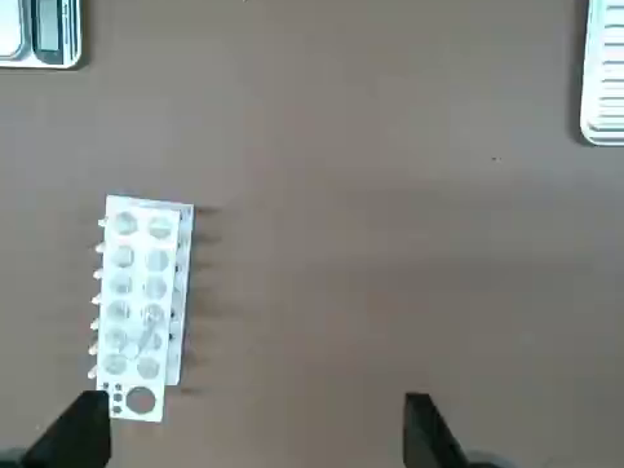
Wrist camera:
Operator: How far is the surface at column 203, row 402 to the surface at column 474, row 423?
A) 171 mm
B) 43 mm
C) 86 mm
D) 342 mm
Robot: D
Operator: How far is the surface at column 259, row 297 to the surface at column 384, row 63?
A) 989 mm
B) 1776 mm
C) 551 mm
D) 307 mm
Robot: D
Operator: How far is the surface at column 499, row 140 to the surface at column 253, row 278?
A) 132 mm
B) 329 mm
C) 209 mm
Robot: B
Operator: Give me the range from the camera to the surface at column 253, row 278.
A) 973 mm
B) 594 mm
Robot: B
